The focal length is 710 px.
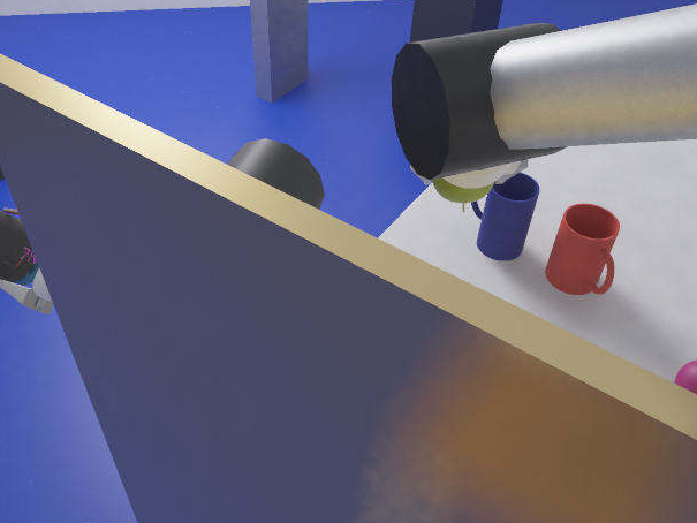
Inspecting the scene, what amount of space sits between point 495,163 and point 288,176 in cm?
22.8

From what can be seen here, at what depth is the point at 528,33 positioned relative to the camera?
410 mm

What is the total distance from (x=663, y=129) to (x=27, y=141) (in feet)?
1.17

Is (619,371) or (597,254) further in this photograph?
(597,254)

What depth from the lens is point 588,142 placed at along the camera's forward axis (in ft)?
1.22

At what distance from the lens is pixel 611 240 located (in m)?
0.94

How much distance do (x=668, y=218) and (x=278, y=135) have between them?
71.58 inches

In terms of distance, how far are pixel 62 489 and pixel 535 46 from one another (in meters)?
1.65

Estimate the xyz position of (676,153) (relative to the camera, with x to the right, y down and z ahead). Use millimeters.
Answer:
(584, -192, 1256)

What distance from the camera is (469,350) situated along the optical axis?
0.978 feet

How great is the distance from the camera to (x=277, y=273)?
0.35 metres

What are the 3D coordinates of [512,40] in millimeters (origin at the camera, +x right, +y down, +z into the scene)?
(94, -126, 403)

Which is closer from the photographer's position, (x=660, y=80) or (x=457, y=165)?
(x=660, y=80)

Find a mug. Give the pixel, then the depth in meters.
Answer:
(583, 254), 0.948 meters

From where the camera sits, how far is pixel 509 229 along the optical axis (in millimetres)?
1002

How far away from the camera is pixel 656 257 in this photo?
1.06 m

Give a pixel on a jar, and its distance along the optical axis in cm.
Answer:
(5, 247), 79.0 cm

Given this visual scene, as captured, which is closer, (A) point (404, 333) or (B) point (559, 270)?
(A) point (404, 333)

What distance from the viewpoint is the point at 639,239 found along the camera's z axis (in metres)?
1.09
